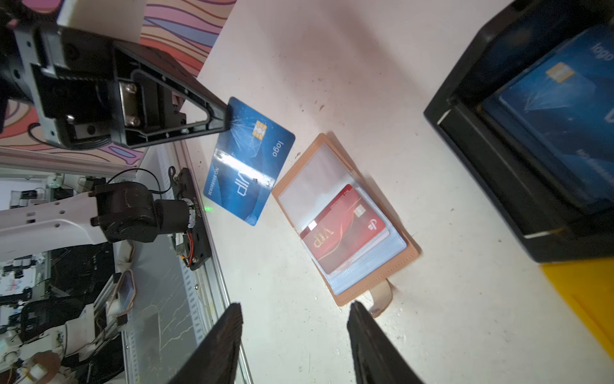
If the gripper were directly over the sleeved red card @ (346, 226) but should be over the blue card @ (252, 148), which way should it shift to correct the error, left or right?

Left.

If you cut the photo vertically between the sleeved red card @ (346, 226) and the blue card @ (252, 148), would the blue card @ (252, 148) be on the right-hand piece?

No.

